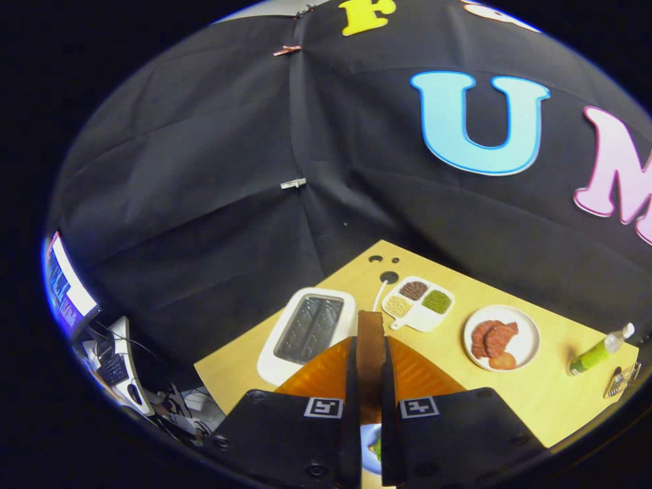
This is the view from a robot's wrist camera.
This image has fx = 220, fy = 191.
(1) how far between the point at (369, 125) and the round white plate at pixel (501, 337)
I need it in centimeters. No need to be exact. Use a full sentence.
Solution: Measured point to point, the point at (369, 125) and the round white plate at pixel (501, 337) are 75 centimeters apart.
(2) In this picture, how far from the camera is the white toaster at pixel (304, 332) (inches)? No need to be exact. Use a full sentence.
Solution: The depth of the white toaster at pixel (304, 332) is 13 inches.
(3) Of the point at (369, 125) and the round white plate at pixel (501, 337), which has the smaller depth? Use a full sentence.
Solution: The nearer to the camera, of the point at (369, 125) and the round white plate at pixel (501, 337), is the round white plate at pixel (501, 337).
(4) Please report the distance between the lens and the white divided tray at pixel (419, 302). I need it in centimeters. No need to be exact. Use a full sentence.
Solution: Relative to the camera, the white divided tray at pixel (419, 302) sits at a depth of 50 centimeters.
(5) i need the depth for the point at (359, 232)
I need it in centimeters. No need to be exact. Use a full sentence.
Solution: The z-distance from the camera to the point at (359, 232) is 94 centimeters.
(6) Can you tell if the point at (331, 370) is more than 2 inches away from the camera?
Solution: Yes.
